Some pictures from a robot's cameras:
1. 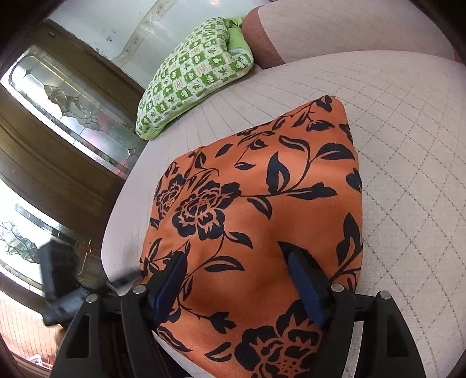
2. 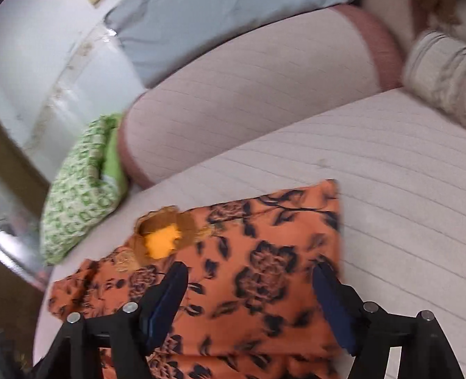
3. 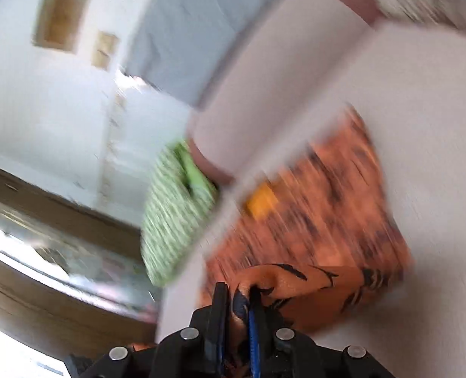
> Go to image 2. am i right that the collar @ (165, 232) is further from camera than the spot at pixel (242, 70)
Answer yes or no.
No.
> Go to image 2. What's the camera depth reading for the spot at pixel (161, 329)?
6.9 cm.
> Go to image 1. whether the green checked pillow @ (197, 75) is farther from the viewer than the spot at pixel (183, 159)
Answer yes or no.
Yes.
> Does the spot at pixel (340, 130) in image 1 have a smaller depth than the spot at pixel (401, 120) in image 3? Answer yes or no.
Yes.
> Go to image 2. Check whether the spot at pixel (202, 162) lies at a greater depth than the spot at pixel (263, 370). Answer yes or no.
Yes.
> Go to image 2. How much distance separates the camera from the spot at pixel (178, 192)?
45.3 cm.
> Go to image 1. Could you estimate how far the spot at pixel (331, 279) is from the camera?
9.3 cm.
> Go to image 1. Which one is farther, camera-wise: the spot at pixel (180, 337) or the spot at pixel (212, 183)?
The spot at pixel (212, 183).
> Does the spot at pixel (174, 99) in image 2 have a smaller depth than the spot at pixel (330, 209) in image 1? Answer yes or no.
No.
